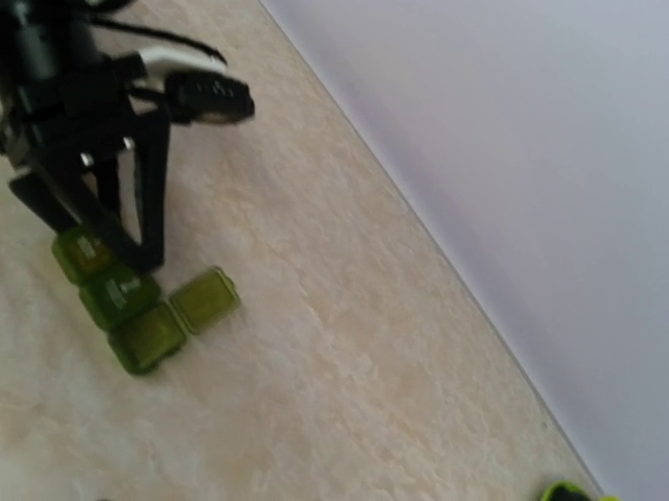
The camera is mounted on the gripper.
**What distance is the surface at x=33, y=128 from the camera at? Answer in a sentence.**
The camera sees the surface at x=33, y=128 at a depth of 20.3 cm.

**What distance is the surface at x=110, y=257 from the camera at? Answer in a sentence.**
The camera sees the surface at x=110, y=257 at a depth of 28.2 cm.

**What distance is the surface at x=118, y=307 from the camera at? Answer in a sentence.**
The camera sees the surface at x=118, y=307 at a depth of 27.7 cm.

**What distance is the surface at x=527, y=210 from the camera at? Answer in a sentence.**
The camera sees the surface at x=527, y=210 at a depth of 55.2 cm.

